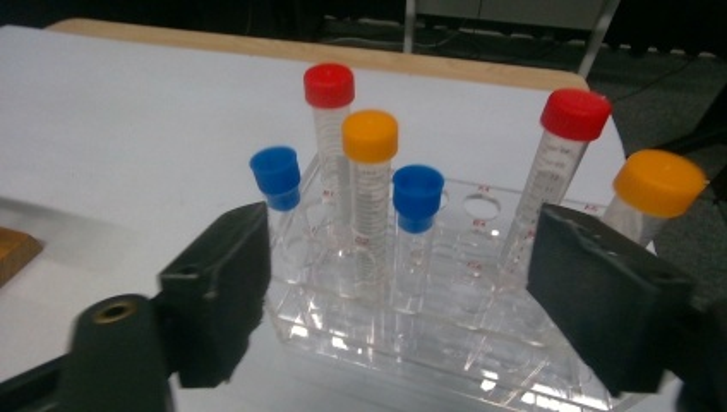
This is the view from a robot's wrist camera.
Q1. Scanning the photo from top to bottom, which of the orange cap located at <659, 181> or the red cap located at <576, 112> would you reach last?
(A) the red cap
(B) the orange cap
A1. B

Q2. If I drag the blue cap located at <417, 179> straight toward the red cap located at <576, 112>, which way does it move in the image, left or right?
(A) right
(B) left
A2. A

Q3. Would a right-to-left scan of this photo reach the orange cap located at <659, 181> before the blue cap located at <417, 179>?
(A) no
(B) yes
A3. B

Q4. Which side of the image has the red cap located at <576, 112> in it, left or right?
(A) left
(B) right
A4. B

